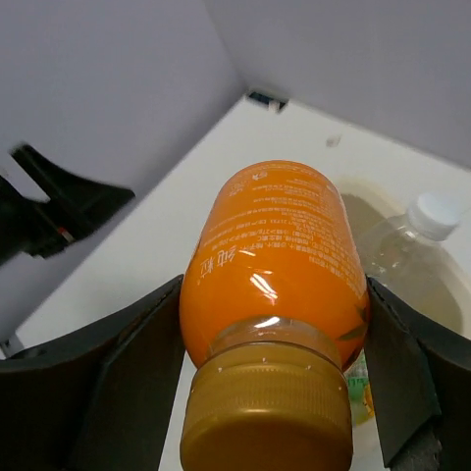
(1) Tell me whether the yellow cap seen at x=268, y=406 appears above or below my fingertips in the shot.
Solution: Below
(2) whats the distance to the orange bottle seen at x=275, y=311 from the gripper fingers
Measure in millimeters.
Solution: 47 mm
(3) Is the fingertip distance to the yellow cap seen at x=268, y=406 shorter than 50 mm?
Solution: No
